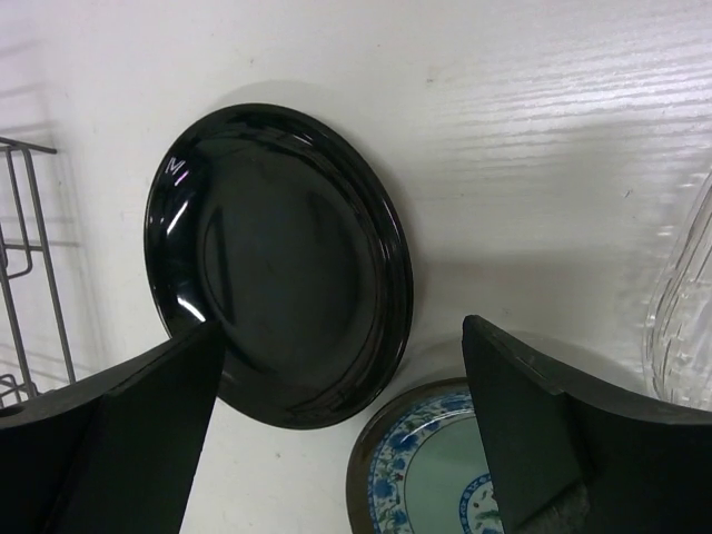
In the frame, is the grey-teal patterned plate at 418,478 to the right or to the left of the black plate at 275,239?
Right

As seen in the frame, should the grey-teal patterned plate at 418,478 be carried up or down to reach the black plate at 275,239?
Up

